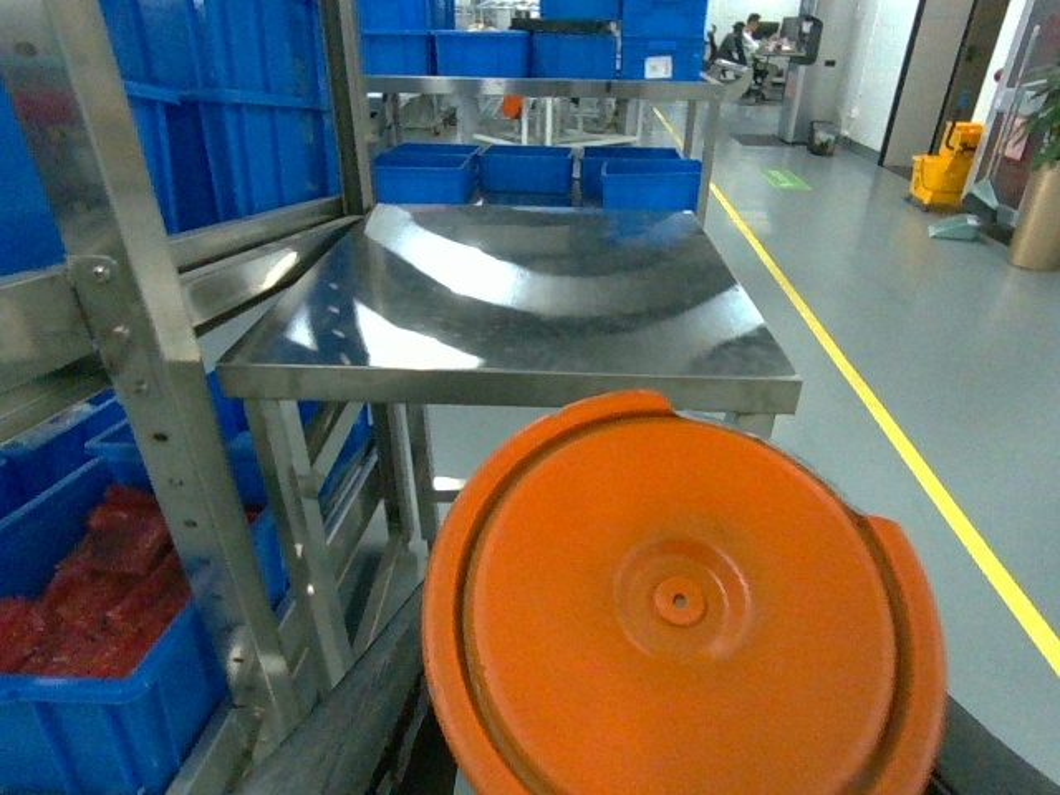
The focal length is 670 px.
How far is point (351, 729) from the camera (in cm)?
6.3
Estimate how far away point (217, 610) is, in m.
0.690
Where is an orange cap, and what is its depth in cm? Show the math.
Location: (664, 613)
Edge pixels: (426, 593), (929, 593)
Apparent size = 929 − 426 = 503 px
Actual size ≈ 5.0 cm
Depth = focal length × actual size / apparent size = 670 × 5.0 / 503 = 6.7 cm
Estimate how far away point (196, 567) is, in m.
0.653
